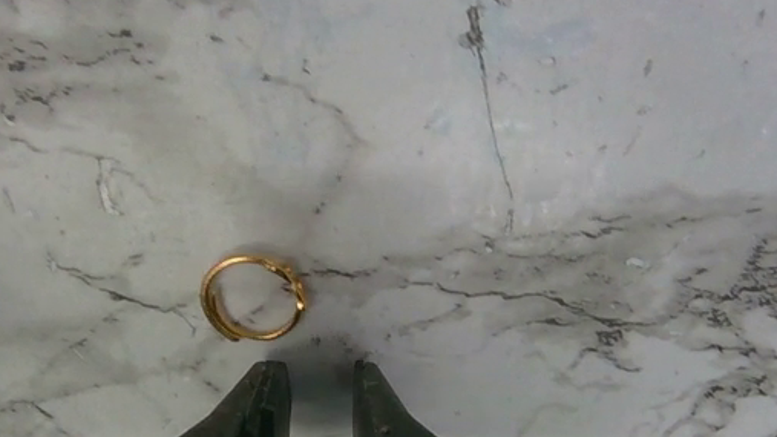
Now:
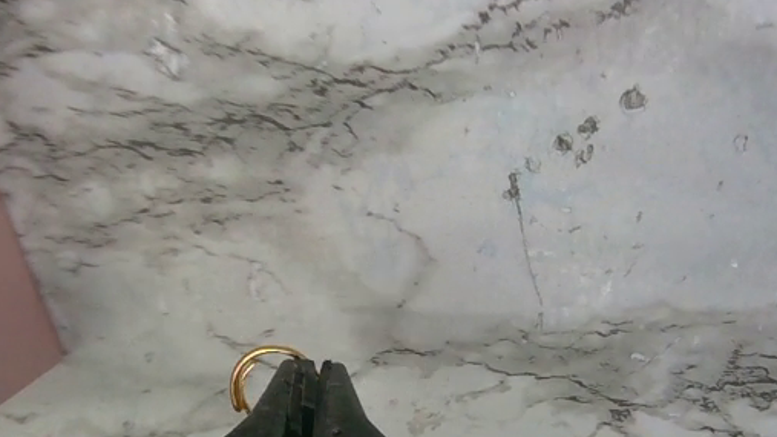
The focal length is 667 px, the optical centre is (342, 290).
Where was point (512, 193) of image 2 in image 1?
[473, 39]
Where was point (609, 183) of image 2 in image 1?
[609, 18]
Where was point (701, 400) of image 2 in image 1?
[709, 313]
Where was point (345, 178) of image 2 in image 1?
[226, 23]
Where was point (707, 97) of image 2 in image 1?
out of view
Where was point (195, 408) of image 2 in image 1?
[45, 368]
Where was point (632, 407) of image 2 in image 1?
[624, 326]
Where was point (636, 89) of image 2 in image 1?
out of view
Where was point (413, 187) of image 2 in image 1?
[328, 34]
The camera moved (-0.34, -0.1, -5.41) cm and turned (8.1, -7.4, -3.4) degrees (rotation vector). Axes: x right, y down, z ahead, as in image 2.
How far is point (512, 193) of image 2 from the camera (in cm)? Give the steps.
In image 1: (473, 39)
Lens distortion: small
With the camera's turn undone = (473, 39) rotated by (-8.1, 7.4, 3.4) degrees = (570, 146)
Disparity in x = 570 - 512 = 58 px
Pixels from centre = 570 - 342 = 228 px
Depth = (focal length * move right - pixels from centre * move ahead) / disparity = (667 * (-0.34) - 228 * (-5.41)) / 58 = (-226.78 - (-1233.48)) / 58 = 1006.7 / 58 = 17.4 cm
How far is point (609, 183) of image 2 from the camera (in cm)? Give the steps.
In image 1: (609, 18)
Lens distortion: small
With the camera's turn undone = (609, 18) rotated by (-8.1, 7.4, 3.4) degrees = (713, 128)
Disparity in x = 713 - 609 = 104 px
Pixels from centre = 713 - 342 = 371 px
Depth = (focal length * move right - pixels from centre * move ahead) / disparity = (667 * (-0.34) - 371 * (-5.41)) / 104 = (-226.78 - (-2007.11)) / 104 = 1780.33 / 104 = 17.1 cm
